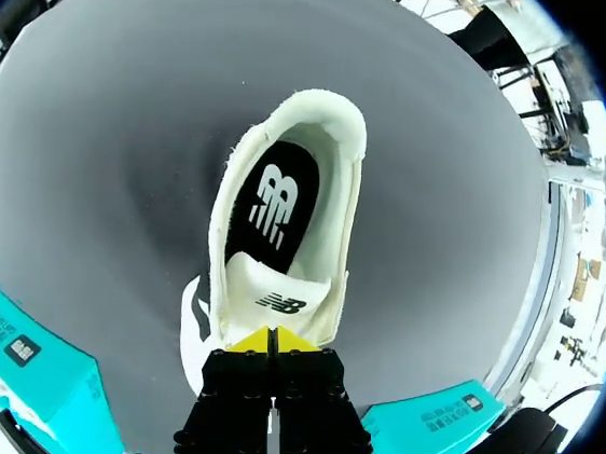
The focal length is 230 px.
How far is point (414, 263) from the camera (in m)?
0.23
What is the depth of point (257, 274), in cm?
11.8
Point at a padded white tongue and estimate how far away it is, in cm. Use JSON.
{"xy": [265, 297], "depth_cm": 11.9}
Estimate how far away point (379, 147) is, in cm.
20.6
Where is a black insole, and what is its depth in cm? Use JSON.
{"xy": [277, 196], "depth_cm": 16.1}
